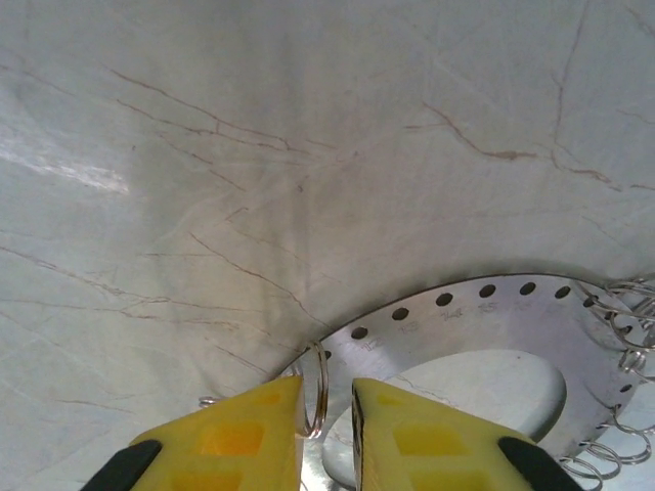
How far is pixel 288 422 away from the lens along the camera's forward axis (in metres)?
0.070

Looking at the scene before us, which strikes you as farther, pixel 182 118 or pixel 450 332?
pixel 450 332

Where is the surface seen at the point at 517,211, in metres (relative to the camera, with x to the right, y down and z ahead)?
(0.045, -0.008, 0.093)

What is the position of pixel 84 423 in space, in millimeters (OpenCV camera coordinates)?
(-65, 48, 108)

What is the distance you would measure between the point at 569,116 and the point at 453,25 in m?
0.033

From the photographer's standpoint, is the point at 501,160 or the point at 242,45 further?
the point at 501,160

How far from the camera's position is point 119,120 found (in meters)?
0.067

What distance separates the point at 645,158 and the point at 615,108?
0.018 metres

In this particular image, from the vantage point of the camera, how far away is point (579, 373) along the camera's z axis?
0.134 m

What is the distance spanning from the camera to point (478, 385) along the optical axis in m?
0.131

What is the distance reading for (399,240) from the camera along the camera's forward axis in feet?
0.302

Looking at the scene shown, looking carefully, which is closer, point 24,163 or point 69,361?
point 24,163

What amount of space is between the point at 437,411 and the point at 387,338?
0.035 metres

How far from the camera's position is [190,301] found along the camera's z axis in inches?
3.59

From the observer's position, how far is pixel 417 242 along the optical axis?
0.093m

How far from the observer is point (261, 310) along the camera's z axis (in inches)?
3.80

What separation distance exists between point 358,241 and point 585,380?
106mm
